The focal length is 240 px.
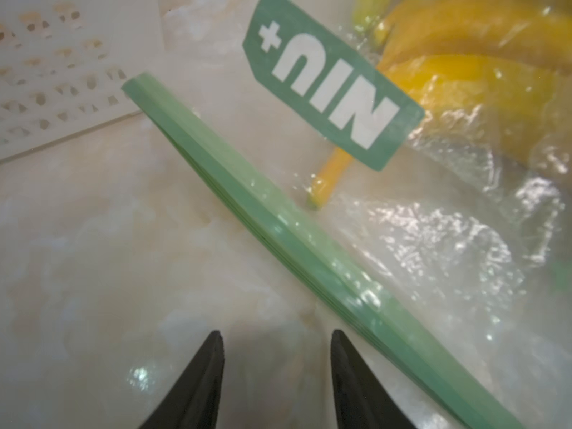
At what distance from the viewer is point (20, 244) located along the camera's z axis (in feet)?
0.369

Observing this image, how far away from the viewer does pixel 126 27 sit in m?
0.088

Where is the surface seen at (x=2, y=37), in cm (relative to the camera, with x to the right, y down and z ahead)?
(-9.3, -5.4, 7.4)

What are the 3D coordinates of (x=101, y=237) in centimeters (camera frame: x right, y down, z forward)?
(-9.1, 1.0, 11.5)

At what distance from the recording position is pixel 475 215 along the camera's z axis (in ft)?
0.396

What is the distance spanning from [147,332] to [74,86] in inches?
4.12

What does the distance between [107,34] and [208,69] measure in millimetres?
69

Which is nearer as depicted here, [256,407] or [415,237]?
[256,407]

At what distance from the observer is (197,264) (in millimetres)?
113

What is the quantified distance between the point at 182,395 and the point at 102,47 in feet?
0.388

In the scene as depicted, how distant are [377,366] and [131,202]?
0.446 ft

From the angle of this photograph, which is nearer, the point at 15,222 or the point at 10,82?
the point at 10,82

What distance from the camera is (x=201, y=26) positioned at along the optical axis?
162 millimetres

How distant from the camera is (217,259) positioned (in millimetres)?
114

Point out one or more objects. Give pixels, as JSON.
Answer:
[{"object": "bag", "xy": [476, 81]}]

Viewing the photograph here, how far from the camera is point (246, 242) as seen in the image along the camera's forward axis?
0.117 meters

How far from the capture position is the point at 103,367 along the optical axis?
99 mm
